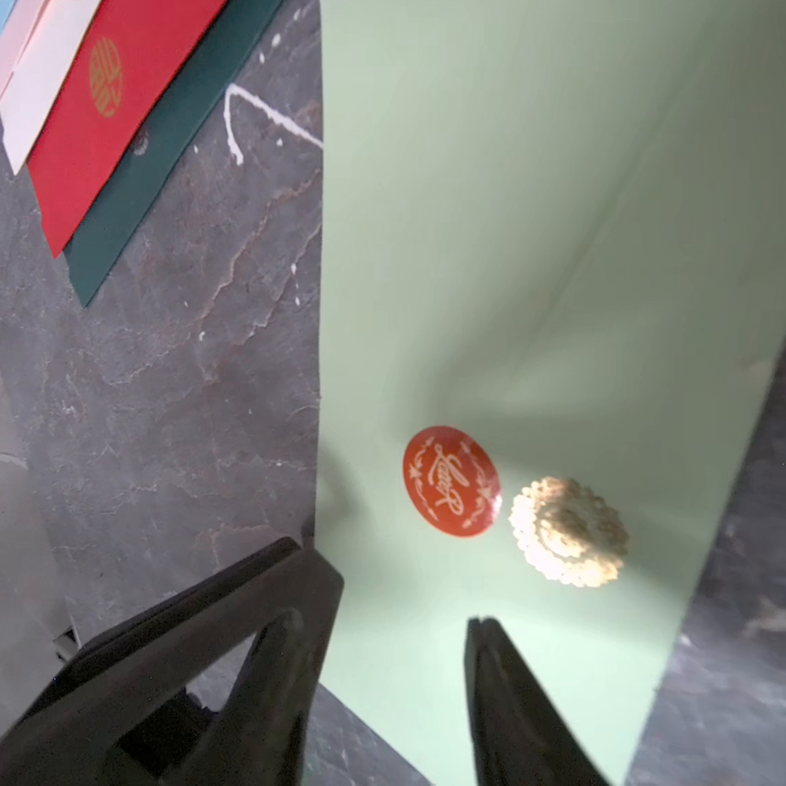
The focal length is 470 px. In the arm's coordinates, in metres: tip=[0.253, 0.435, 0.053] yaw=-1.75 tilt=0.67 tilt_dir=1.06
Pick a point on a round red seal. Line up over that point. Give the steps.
Round red seal: pixel (451, 480)
Going straight down, the gripper lands at: (484, 543)
Gap right in the picture ≈ -0.011 m
Gap up in the picture ≈ 0.014 m
Picture right, in the arm's axes = (cos(yaw), sin(yaw)) = (cos(-1.75), sin(-1.75)) = (-0.178, -0.984)
Picture up, in the arm's axes = (-sin(yaw), cos(yaw)) = (0.984, -0.178)
Move = gap right × picture right + gap up × picture up = -0.011 × (-0.178, -0.984) + 0.014 × (0.984, -0.178) = (0.016, 0.008) m
New position = tip + move = (0.253, 0.435) + (0.016, 0.008) = (0.269, 0.443) m
Length of the move = √(0.016² + 0.008²) = 0.018 m
Already lined up (within 0.02 m)? 0.018 < 0.02, so yes
